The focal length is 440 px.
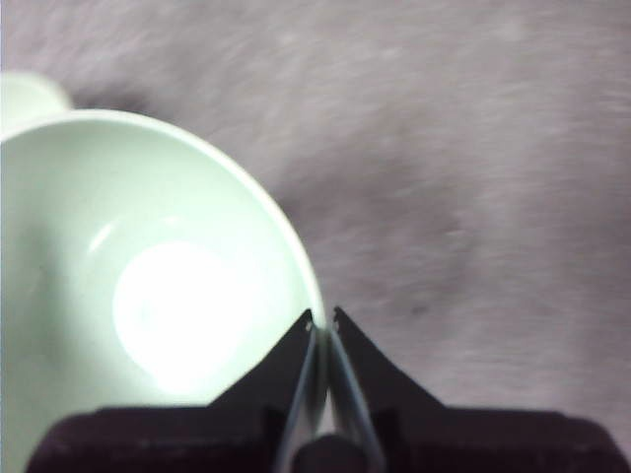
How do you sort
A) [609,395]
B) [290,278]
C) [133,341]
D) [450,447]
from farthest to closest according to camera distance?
[609,395]
[133,341]
[290,278]
[450,447]

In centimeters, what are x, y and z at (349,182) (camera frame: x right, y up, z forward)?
(1.6, 3.2, 27.4)

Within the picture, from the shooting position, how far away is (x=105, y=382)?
161 millimetres

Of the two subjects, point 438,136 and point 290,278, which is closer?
point 290,278

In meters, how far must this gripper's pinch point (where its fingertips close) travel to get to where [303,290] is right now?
0.01

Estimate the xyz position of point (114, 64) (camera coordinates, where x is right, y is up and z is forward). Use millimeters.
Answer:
(-163, 134, 350)

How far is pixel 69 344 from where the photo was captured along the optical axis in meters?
0.16

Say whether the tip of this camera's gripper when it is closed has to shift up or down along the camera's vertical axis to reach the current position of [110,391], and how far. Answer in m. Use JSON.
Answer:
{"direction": "down", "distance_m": 0.031}

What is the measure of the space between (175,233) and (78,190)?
34 mm

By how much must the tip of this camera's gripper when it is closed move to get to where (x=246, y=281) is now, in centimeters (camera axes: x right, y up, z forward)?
(-2.7, 1.0, 2.2)

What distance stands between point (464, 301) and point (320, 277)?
8.2 cm

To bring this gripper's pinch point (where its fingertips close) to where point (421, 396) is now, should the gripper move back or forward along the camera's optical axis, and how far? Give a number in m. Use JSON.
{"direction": "back", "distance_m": 0.051}

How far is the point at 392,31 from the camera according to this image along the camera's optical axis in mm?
297

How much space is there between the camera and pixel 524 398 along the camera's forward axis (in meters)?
0.22

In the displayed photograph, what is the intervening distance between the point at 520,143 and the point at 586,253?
0.07 m

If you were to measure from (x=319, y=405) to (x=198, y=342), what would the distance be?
0.06 metres

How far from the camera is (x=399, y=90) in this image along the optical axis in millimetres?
283

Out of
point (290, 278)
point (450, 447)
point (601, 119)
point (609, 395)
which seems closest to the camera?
point (450, 447)

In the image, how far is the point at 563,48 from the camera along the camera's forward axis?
266mm

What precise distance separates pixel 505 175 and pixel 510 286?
0.206ft

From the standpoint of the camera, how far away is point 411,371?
0.774 feet

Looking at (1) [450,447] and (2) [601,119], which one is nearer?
(1) [450,447]

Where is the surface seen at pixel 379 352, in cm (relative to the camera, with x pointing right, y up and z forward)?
(1.3, -2.7, 10.2)

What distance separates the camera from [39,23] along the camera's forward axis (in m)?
0.39

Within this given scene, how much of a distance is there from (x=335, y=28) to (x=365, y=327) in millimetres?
206

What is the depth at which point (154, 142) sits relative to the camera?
138 mm

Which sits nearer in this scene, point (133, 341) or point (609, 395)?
point (133, 341)
